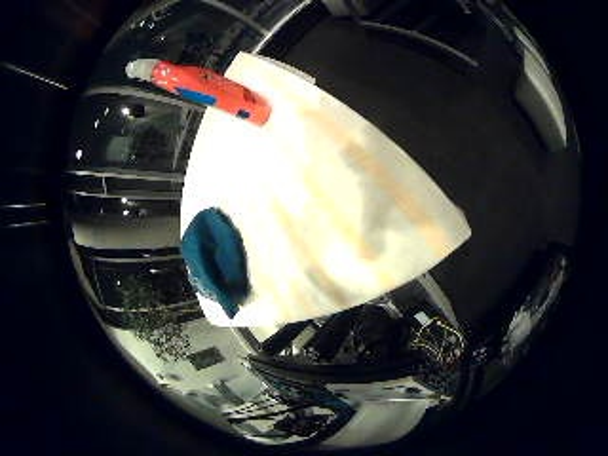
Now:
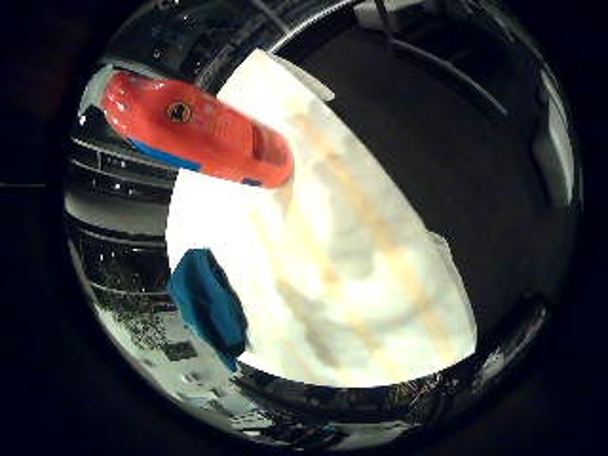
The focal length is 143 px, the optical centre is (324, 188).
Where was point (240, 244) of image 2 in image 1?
[240, 181]
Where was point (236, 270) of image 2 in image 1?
[238, 210]
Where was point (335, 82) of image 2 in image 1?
[316, 70]
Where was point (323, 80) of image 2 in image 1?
[306, 70]
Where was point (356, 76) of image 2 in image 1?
[334, 61]
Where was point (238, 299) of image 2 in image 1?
[240, 234]
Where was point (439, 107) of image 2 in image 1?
[414, 72]
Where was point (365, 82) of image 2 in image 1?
[343, 64]
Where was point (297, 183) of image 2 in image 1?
[274, 118]
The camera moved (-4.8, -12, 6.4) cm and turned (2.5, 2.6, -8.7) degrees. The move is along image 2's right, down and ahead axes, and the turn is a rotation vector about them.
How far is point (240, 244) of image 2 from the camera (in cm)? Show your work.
In image 1: (240, 181)
Lens distortion: too large to triangulate
Depth by eye ≈ 20.3 cm
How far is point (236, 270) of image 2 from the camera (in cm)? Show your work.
In image 1: (238, 210)
Lens distortion: too large to triangulate
Depth by eye ≈ 20.0 cm
